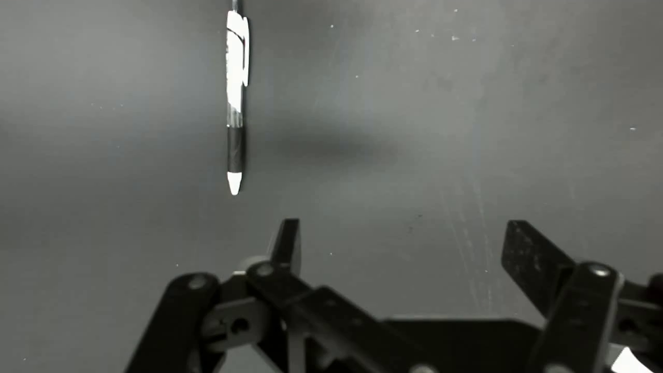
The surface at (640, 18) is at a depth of 28.5 cm.
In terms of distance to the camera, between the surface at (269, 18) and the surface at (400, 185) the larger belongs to the surface at (400, 185).
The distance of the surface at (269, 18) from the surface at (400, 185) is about 16.2 cm.
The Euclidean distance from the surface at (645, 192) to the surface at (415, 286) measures 21.9 cm.
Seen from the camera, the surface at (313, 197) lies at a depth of 31.5 cm.
